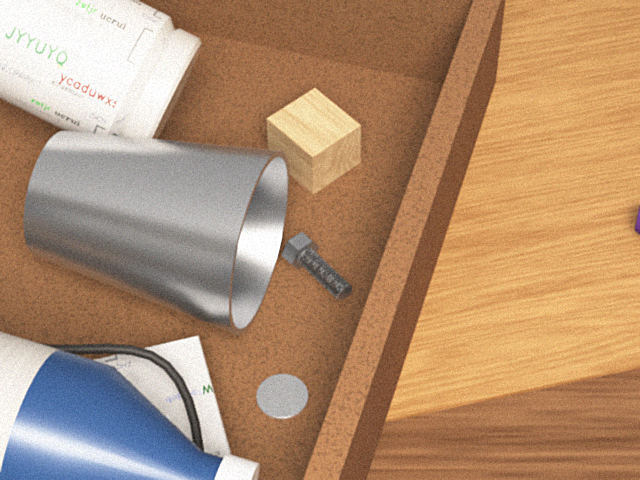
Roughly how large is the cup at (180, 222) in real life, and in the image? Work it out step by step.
Physical span ≈ 12.9 cm
Edges: (29, 185), (279, 247)
Span in pixels = √((279 - 29)² + (247 - 185)²) = 258 px
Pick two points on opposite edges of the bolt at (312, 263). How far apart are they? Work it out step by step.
Physical span ≈ 4.1 cm
Edges: (289, 239), (346, 297)
Span in pixels = √((346 - 289)² + (297 - 239)²) = 81 px
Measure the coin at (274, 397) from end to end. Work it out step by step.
Physical span ≈ 2.4 cm
Edges: (256, 397), (307, 397)
Span in pixels = 307 - 256 = 51 px
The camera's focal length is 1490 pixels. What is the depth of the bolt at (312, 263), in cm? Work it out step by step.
Distance from the camera = focal length × physical span / span in pixels = 1490 × 4.1 / 81 = 75.4 cm
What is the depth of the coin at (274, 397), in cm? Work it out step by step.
Distance from the camera = focal length × physical span / span in pixels = 1490 × 2.4 / 51 = 70.1 cm
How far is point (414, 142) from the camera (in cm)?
80.0
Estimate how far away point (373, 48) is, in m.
0.822
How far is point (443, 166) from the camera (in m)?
0.693
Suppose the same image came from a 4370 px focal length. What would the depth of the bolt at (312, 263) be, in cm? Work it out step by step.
Distance from the camera = focal length × physical span / span in pixels = 4370 × 4.1 / 81 = 221.2 cm
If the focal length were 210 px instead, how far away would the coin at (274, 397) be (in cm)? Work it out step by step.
Distance from the camera = focal length × physical span / span in pixels = 210 × 2.4 / 51 = 9.9 cm
